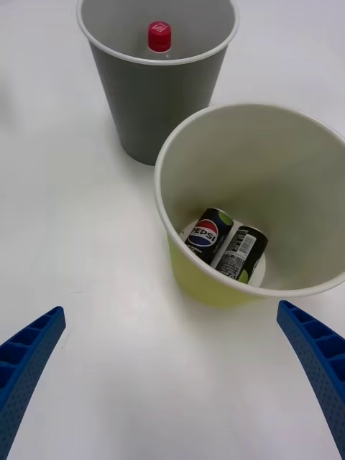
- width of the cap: 29mm.
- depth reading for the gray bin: 395mm.
